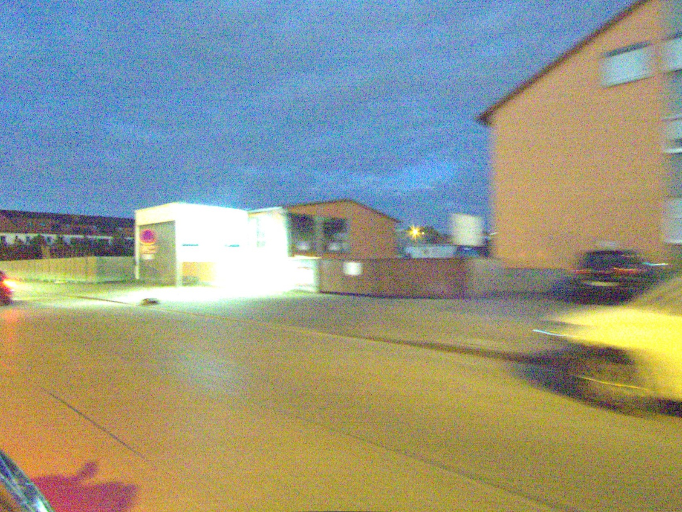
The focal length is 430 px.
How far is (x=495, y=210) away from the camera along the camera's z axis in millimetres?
18749

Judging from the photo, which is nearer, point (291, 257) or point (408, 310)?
point (408, 310)

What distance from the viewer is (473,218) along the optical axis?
16.9 m

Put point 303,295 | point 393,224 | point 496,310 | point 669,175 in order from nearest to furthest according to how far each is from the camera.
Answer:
1. point 496,310
2. point 669,175
3. point 303,295
4. point 393,224

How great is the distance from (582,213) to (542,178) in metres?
2.11

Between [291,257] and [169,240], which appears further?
[169,240]

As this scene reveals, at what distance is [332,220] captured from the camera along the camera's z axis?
27549 mm

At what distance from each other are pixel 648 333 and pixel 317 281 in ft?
55.5

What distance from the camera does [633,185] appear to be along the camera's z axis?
50.5 ft

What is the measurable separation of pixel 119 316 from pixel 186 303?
4.08 m

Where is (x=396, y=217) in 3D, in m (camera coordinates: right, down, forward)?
(3.83, -2.58, 29.50)

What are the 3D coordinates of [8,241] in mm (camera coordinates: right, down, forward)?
(-61629, -2613, 79115)

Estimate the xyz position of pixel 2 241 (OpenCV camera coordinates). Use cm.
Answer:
(-6240, -253, 7864)

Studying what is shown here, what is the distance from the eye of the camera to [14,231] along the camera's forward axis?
261 feet

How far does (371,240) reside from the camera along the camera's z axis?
90.7ft

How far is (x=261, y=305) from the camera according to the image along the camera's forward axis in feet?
47.8

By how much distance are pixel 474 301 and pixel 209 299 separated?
1038 cm

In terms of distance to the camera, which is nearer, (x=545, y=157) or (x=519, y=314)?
(x=519, y=314)

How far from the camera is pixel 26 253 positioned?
78.4 m

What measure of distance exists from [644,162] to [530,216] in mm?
4224

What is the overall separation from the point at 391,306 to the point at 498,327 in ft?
14.7

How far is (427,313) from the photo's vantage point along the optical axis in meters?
11.2

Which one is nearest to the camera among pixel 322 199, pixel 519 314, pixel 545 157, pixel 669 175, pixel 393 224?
pixel 519 314
